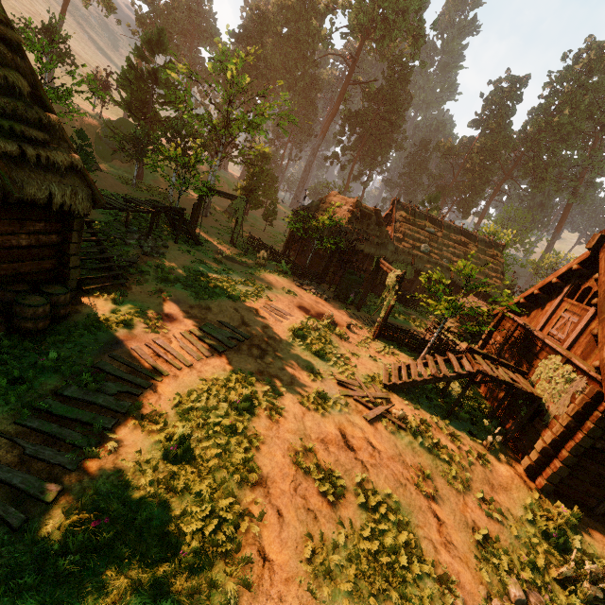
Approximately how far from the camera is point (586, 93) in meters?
50.5

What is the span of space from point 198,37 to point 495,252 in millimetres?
59263

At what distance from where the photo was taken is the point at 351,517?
6555 mm

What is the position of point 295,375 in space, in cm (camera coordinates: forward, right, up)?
(1027, -24, -249)

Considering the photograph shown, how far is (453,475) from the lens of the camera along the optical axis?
8.74 metres

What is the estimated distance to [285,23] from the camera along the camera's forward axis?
51.9 metres

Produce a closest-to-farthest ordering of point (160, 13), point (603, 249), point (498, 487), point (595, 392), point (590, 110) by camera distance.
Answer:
point (595, 392)
point (498, 487)
point (603, 249)
point (160, 13)
point (590, 110)

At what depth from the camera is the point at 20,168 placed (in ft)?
22.2

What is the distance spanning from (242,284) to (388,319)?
10.1m

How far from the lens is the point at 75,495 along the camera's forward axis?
4.82 meters

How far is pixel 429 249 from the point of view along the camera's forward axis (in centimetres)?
2734

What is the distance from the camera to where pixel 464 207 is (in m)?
59.8

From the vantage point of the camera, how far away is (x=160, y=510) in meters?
5.13

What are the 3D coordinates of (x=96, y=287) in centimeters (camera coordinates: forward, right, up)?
(1069, -726, 52)

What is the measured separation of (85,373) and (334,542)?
6.42m

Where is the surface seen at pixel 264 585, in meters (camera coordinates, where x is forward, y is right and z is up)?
(4.88, -0.62, -4.57)

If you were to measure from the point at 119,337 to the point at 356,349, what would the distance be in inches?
373

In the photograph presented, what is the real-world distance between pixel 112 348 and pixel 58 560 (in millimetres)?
5110

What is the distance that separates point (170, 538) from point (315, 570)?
2.59 meters

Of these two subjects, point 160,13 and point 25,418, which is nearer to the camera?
point 25,418

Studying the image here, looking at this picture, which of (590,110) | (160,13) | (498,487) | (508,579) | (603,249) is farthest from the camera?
(590,110)

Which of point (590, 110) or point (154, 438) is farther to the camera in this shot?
point (590, 110)

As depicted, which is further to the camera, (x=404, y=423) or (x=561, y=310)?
(x=561, y=310)
